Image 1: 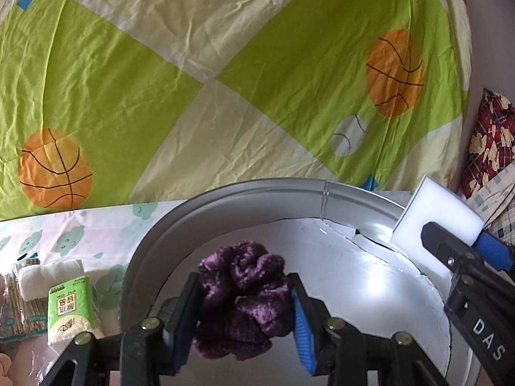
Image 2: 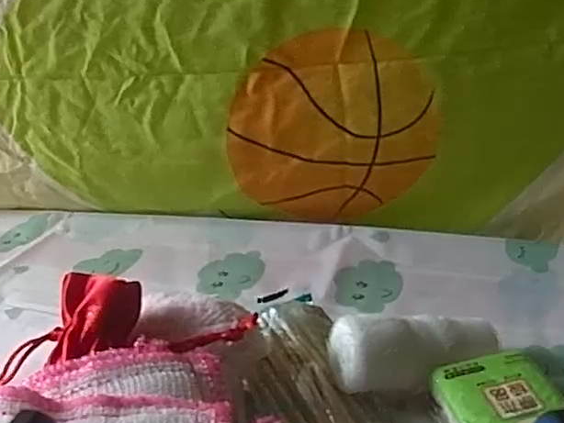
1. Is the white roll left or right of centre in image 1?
left
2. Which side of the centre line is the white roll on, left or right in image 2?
right
